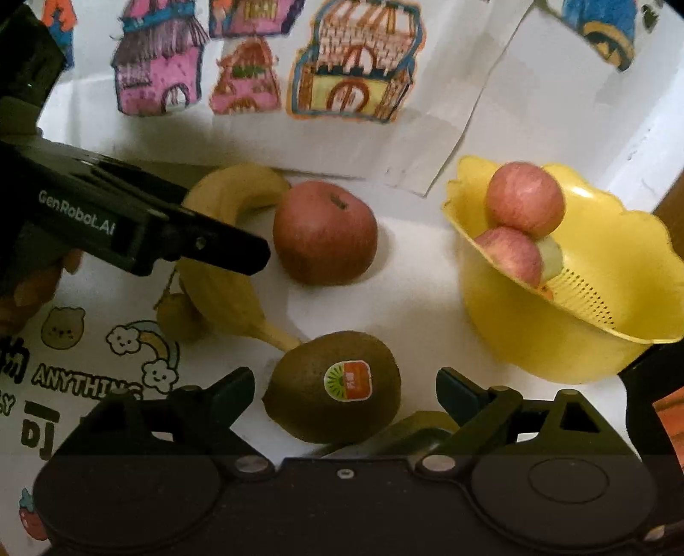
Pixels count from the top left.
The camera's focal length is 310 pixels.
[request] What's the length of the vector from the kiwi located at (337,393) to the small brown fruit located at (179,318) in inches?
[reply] 4
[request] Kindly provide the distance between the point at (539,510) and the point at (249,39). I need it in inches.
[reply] 10
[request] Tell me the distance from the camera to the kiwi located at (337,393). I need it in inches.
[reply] 5
